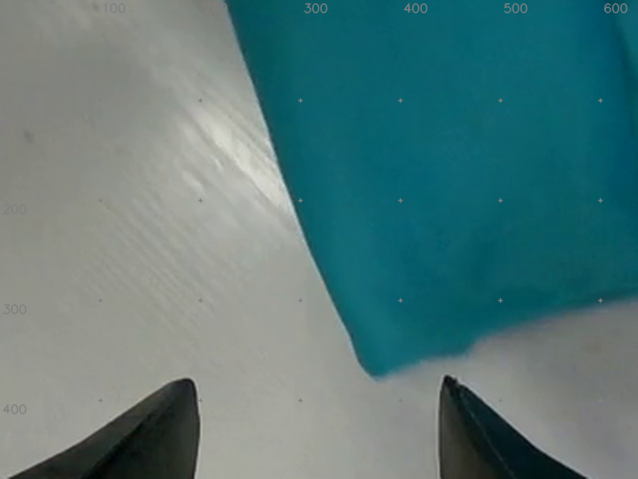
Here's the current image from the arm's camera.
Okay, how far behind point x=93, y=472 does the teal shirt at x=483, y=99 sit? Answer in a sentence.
Depth difference is 12 cm.
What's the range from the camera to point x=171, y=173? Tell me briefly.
Maybe 26 cm.
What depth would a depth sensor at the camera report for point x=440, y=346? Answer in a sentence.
That's 24 cm.
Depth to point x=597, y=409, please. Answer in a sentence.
It's 24 cm away.
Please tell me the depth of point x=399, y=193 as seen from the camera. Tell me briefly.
Depth: 23 cm.
